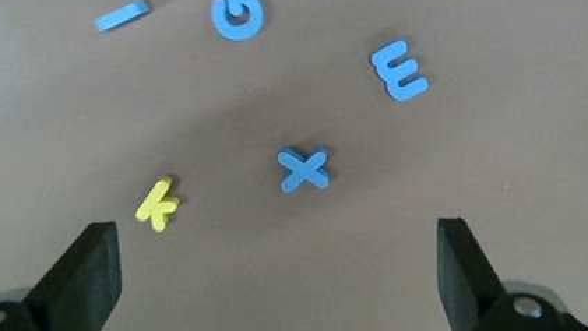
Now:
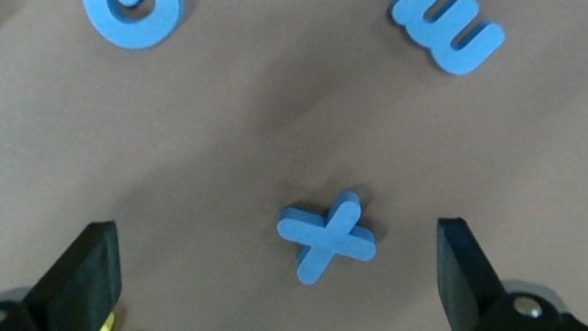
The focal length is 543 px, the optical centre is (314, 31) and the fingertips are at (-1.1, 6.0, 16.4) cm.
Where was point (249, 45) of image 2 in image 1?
[291, 54]
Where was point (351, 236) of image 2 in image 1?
[316, 172]
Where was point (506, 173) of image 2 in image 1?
[411, 160]
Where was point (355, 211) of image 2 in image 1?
[322, 159]
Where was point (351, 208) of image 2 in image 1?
[321, 156]
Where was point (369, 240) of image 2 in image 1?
[325, 177]
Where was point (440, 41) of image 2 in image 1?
[393, 79]
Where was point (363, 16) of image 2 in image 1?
[356, 55]
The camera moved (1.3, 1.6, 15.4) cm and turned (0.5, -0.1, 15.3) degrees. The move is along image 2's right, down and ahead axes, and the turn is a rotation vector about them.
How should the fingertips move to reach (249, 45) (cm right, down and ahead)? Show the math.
Match in image 1: (291, 54)
Lens distortion: small
Without the rotation = (291, 54) rotated by (-0.5, 0.1, -15.3) degrees = (299, 64)
Parallax in x = 299 - 249 = 50 px
Pixels from centre = 299 - 314 = -15 px
Depth = (focal length × move right - pixels from centre × move ahead) / parallax = (543 × 1.3 - (-15) × 15.4) / 50 = (705.9 - (-231)) / 50 = 936.9 / 50 = 18.7 cm
Right of the camera = (x - centre x) × depth / focal length = (249 - 314) × 18.7 / 543 = -2.2 cm
Down from the camera = (y - centre y) × depth / focal length = (45 - 31) × 18.7 / 543 = 0.5 cm
Offset = (right, down, depth) - fingertips = (-2.2, 0.5, 18.7) - (-1.1, 6.0, 16.4) = (-1.1, -5.5, 2.3) cm
If I closed now, would that point be between the fingertips? no
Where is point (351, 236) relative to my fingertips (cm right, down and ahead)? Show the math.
Match in image 1: (316, 172)
Lens distortion: small
Without the rotation = (316, 172) rotated by (-0.5, 0.1, -15.3) degrees = (355, 171)
Parallax in y = 171 - 236 = -65 px
Pixels from centre = 171 - 31 = 140 px
Depth = (focal length × move down - pixels from centre × move ahead) / parallax = (543 × 1.6 - 140 × 15.4) / (-65) = (868.8 - 2156) / (-65) = -1287.2 / (-65) = 19.8 cm
Right of the camera = (x - centre x) × depth / focal length = (351 - 314) × 19.8 / 543 = 1.3 cm
Down from the camera = (y - centre y) × depth / focal length = (236 - 31) × 19.8 / 543 = 7.5 cm
Offset = (right, down, depth) - fingertips = (1.3, 7.5, 19.8) - (-1.1, 6.0, 16.4) = (2.4, 1.5, 3.4) cm
If I closed now, would that point be between the fingertips? no
